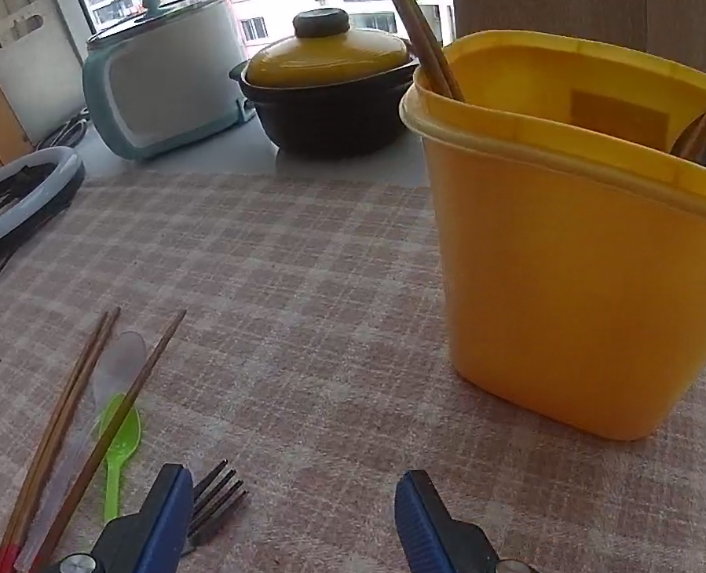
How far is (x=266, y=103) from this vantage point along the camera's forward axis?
379 mm

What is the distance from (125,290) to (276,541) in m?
0.222

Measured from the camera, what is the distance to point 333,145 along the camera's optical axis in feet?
1.330

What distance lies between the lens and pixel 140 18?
0.441 metres

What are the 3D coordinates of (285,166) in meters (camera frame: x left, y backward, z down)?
(0.058, -0.420, -0.108)

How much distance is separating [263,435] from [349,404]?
0.045 meters

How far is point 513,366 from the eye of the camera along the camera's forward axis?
0.197 metres

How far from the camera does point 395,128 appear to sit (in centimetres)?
40.6

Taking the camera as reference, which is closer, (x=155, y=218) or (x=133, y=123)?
(x=155, y=218)

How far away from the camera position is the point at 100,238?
1.261ft

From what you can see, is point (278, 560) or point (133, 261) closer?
point (278, 560)

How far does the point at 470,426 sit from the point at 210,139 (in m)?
0.424

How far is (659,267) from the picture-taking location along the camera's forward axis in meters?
0.122

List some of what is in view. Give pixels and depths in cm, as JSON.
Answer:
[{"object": "dark metal fork", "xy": [217, 498], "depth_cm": 19.5}, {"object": "yellow tub", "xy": [598, 289], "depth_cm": 14.2}, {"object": "green spoon", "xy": [129, 440], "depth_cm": 22.4}]

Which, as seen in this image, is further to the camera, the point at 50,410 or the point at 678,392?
the point at 50,410

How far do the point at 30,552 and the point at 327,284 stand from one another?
23.0cm

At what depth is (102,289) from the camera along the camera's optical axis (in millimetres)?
327

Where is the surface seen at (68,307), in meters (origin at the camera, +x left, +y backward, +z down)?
(0.214, -0.320, 0.011)
